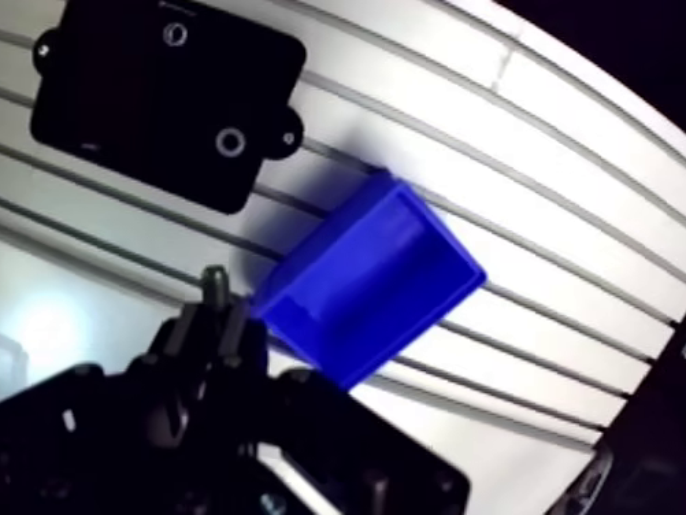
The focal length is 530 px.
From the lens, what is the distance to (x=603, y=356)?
0.508 meters

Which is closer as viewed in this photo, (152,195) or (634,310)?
(152,195)

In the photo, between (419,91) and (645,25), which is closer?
(419,91)

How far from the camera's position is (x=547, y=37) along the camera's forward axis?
389 millimetres

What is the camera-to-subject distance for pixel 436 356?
493mm

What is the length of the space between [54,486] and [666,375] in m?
2.077

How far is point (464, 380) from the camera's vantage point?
1.683 feet

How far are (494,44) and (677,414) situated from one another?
6.506ft

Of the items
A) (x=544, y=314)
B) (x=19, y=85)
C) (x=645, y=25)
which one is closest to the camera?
(x=19, y=85)

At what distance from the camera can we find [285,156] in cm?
40.6

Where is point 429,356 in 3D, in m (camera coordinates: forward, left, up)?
(0.492, -0.083, -0.094)

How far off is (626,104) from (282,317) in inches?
14.30

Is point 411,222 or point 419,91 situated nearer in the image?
point 419,91

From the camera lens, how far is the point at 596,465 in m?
0.555

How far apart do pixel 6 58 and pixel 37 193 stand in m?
0.128

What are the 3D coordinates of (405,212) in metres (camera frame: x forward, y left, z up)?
(0.439, -0.053, 0.037)

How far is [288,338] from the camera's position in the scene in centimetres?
43.2

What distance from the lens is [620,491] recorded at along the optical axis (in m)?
1.841

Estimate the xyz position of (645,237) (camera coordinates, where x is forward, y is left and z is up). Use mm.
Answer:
(460, -302, 21)

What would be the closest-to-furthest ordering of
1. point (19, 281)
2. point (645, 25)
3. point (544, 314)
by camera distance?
point (19, 281)
point (544, 314)
point (645, 25)

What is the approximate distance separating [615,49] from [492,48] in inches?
35.44

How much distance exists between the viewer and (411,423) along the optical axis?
1.663ft

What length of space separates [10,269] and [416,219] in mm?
378
